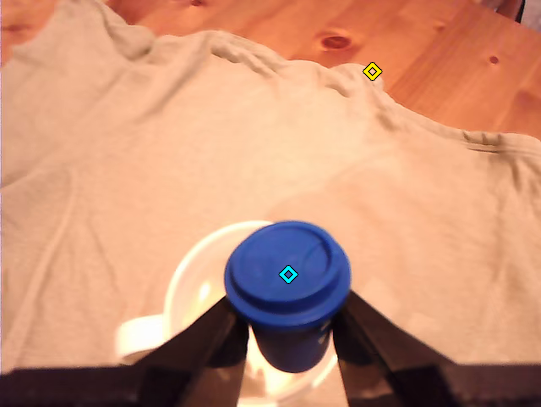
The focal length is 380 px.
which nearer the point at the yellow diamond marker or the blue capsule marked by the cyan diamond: The blue capsule marked by the cyan diamond
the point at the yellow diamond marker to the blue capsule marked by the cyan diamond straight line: 271 millimeters
